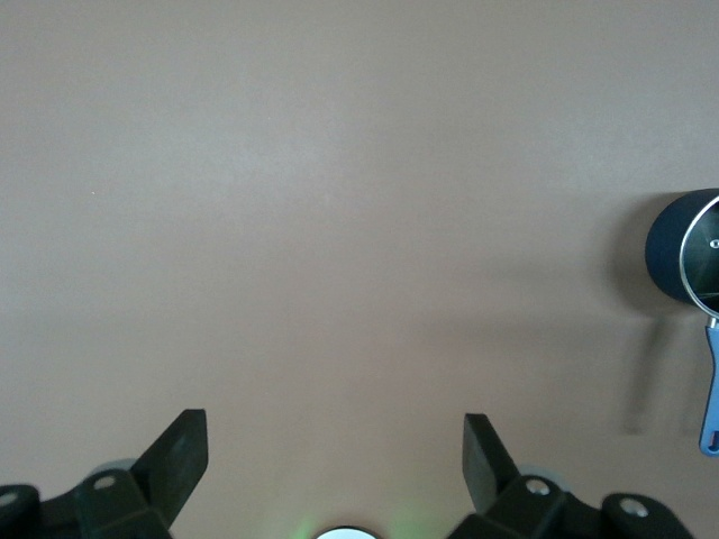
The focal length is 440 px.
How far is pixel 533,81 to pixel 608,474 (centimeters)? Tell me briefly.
I'd say 58.7 cm.

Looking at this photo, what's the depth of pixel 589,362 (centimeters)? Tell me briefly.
About 63.1 cm from the camera.

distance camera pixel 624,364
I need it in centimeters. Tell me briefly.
It's 62.9 cm away.

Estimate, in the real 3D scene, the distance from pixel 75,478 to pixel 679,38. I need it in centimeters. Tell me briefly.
Straight line: 110.5 cm.

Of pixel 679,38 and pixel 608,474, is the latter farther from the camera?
Yep

